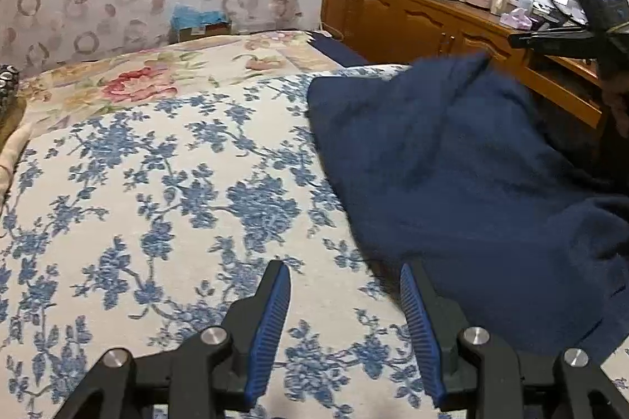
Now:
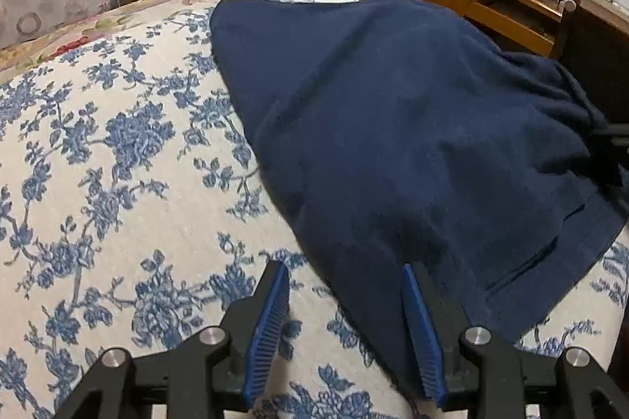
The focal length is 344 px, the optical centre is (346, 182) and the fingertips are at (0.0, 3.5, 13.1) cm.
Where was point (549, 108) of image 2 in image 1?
[605, 202]
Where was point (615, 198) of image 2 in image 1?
out of view
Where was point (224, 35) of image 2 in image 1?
[324, 110]
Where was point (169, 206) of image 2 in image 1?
[307, 282]
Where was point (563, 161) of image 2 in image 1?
[613, 247]
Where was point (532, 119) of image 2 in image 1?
[590, 212]
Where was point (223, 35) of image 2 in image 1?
[323, 111]
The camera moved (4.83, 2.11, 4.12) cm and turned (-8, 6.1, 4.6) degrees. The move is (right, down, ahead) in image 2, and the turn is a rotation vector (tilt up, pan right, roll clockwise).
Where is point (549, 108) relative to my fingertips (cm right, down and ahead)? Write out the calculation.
In image 1: (605, 202)
Lens distortion: too large to triangulate
Depth ~ 21.5 cm
Right of the camera ~ 14.8 cm
Down from the camera ~ -5.4 cm
Offset = (right, down, depth) - fingertips = (14.8, -5.4, 21.5) - (0.0, 3.5, 13.1) = (14.8, -8.9, 8.4) cm
Between the fingers? no
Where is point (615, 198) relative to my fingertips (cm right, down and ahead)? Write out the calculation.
In image 1: out of view, so can't triangulate
Depth ~ 20.4 cm
Right of the camera ~ 20.7 cm
Down from the camera ~ 1.3 cm
Offset = (right, down, depth) - fingertips = (20.7, 1.3, 20.4) - (0.0, 3.5, 13.1) = (20.7, -2.2, 7.3) cm
Between the fingers? no
